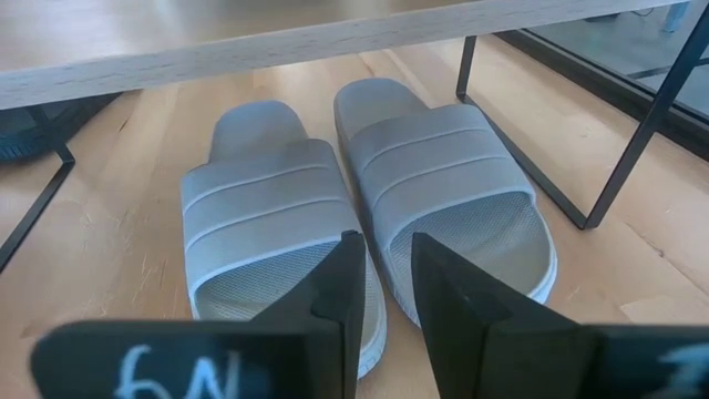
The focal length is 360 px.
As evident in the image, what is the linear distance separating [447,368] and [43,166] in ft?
1.374

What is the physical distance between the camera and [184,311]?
20.8cm

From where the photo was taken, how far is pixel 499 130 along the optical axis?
0.322 m

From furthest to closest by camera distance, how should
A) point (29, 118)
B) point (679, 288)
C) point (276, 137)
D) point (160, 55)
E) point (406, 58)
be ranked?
point (406, 58), point (29, 118), point (276, 137), point (679, 288), point (160, 55)

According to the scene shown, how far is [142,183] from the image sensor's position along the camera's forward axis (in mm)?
309

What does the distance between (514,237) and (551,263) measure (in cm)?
2.6

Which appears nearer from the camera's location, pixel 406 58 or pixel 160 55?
pixel 160 55

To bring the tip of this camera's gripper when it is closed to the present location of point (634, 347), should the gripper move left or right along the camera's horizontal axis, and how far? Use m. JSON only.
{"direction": "right", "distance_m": 0.017}

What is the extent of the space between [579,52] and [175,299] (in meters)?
0.441

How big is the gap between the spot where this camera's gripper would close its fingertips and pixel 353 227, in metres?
0.082

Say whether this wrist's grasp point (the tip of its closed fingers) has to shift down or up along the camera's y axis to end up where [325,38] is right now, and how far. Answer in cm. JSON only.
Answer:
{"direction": "up", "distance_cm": 7.3}

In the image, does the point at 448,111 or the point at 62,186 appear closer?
the point at 448,111

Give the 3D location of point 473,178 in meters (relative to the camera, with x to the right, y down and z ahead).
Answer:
(0.066, -0.011, 0.196)

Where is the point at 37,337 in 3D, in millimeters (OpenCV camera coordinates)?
(-180, 79, 204)

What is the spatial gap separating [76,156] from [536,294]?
1.348 ft

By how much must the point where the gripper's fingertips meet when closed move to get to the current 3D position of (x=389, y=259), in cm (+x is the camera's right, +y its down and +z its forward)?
(0.9, 1.5, 8.7)

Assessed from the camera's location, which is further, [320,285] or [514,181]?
[514,181]

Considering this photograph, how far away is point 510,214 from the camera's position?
0.212 m

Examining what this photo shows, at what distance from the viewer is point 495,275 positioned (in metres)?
0.191

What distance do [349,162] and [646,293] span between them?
0.600 ft

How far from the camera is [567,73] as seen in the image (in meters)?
0.382

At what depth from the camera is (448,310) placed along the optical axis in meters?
0.076

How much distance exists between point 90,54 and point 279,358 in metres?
0.130

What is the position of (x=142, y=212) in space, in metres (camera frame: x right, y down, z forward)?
(-0.163, 0.010, 0.279)

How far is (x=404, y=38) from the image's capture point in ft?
0.414

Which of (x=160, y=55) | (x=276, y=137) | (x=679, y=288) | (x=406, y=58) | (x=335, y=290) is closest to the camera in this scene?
(x=335, y=290)

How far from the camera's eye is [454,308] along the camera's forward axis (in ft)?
0.237
